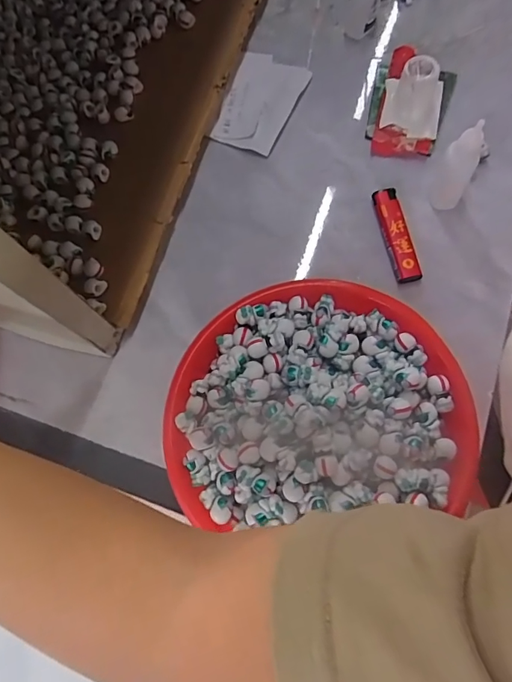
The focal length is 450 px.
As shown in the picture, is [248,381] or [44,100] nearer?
[248,381]

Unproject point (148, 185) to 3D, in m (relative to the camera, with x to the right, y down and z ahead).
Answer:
(-0.090, -0.131, 0.380)

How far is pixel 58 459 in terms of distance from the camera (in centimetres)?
32.5

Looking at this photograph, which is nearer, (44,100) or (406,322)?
(406,322)

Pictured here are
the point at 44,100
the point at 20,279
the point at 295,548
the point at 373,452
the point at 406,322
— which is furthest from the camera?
the point at 44,100

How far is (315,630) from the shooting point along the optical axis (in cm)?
14.1

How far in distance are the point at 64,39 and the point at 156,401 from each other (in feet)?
1.151

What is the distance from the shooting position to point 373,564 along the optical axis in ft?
0.493

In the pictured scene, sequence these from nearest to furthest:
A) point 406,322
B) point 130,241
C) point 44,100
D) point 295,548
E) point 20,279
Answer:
point 295,548
point 20,279
point 406,322
point 130,241
point 44,100

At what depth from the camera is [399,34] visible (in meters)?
0.416

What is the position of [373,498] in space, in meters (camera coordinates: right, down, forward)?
(0.072, 0.096, 0.275)

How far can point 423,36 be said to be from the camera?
1.361ft

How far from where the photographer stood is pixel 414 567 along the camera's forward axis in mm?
145

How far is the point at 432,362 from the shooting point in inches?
11.98

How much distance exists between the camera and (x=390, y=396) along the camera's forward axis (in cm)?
29.7

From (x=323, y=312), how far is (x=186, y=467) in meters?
0.139

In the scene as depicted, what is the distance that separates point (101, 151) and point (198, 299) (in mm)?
152

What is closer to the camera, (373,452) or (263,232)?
(373,452)

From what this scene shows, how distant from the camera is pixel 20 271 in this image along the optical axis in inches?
8.75

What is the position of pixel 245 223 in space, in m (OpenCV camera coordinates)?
(-0.009, -0.098, 0.377)

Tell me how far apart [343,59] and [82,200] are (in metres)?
0.270

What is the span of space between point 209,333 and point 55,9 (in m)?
0.366

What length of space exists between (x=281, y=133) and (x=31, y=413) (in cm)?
30.6
